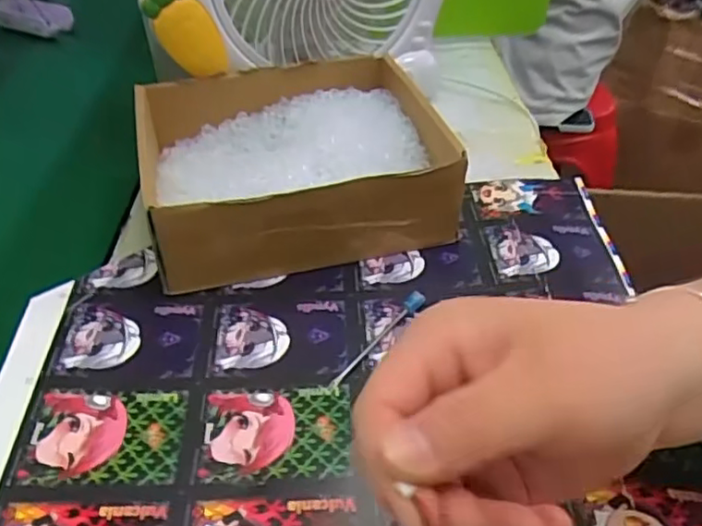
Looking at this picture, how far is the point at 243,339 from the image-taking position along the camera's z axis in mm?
384

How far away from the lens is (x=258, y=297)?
411 mm

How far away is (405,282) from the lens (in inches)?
16.57

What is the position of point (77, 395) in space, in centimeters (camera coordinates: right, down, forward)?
(-15.4, 7.5, 34.7)

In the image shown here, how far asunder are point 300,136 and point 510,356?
0.308 metres

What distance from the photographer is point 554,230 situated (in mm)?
456

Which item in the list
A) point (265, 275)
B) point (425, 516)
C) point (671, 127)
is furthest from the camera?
point (671, 127)

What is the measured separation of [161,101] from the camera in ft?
1.577

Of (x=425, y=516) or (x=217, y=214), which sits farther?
(x=217, y=214)

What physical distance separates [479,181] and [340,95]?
12.9 cm

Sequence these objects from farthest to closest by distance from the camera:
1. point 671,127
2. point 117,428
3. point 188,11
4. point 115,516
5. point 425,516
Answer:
point 671,127
point 188,11
point 117,428
point 115,516
point 425,516

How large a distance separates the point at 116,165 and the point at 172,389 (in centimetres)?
51.4

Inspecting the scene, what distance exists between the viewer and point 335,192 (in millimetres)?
386

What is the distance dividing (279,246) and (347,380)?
0.099 m

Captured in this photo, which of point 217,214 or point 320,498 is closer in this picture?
point 320,498

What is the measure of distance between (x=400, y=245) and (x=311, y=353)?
10.6 centimetres

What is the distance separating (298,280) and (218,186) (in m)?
0.084

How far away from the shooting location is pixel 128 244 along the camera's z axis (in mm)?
474

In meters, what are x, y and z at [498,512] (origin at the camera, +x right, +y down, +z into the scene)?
(0.043, 0.073, 0.187)

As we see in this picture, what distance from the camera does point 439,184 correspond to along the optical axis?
16.12 inches

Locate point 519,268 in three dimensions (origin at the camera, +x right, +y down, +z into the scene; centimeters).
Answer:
(11.2, 0.4, 42.7)

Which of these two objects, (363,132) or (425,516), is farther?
(363,132)

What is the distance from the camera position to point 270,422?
13.41 inches
